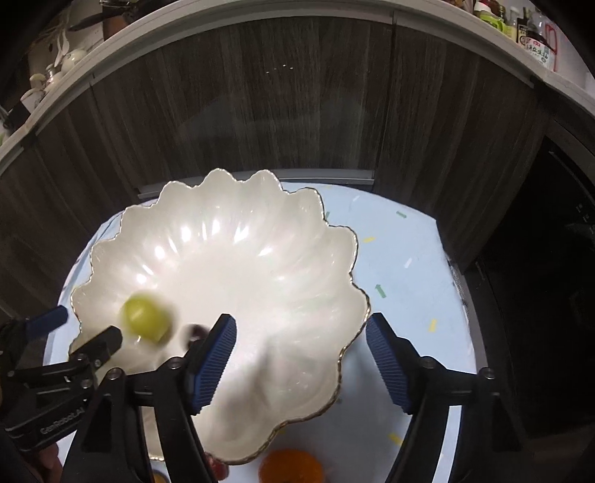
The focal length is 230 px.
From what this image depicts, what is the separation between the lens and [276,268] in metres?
0.233

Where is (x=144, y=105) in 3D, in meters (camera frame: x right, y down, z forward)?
(-0.305, -0.293, 0.295)

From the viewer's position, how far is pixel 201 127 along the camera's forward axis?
35.7 centimetres

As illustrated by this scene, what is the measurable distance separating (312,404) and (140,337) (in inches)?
6.04

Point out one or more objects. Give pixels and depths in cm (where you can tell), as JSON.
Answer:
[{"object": "red fruit", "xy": [218, 469]}, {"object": "cloth", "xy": [402, 268], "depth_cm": 23.1}, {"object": "orange fruit", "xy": [291, 466]}]

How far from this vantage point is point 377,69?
0.871 feet

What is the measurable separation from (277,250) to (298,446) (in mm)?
188

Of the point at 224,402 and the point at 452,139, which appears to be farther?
the point at 452,139

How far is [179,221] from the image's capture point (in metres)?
0.245

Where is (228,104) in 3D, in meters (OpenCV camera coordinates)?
(-0.128, -0.266, 0.325)

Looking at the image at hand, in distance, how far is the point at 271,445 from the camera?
0.137 m

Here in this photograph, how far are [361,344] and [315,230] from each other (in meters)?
0.111

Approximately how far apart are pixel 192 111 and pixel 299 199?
31.0 cm

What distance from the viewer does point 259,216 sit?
24.3cm

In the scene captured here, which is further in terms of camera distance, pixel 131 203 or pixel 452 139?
pixel 131 203

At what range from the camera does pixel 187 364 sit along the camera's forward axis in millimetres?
72

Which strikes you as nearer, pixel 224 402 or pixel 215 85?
pixel 224 402

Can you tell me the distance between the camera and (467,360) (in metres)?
0.158
